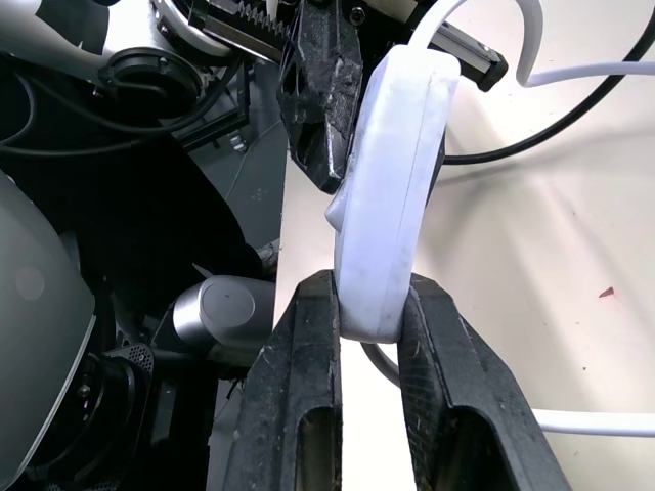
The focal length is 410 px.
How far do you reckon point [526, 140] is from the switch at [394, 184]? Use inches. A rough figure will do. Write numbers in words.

seven inches

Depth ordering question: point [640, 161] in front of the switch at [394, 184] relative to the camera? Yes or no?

no

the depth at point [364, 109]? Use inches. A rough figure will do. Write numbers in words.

three inches

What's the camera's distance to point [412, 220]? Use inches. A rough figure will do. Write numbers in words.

three inches

